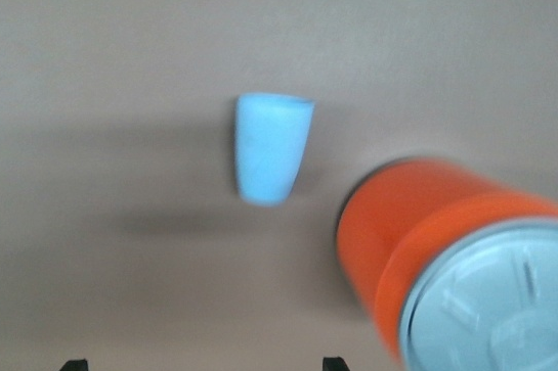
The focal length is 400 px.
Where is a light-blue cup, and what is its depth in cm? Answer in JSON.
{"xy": [272, 122], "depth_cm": 38.0}
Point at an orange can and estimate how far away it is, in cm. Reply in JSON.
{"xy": [447, 251], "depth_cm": 27.1}
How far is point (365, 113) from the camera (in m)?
0.433
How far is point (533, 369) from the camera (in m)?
0.290
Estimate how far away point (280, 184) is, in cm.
41.8
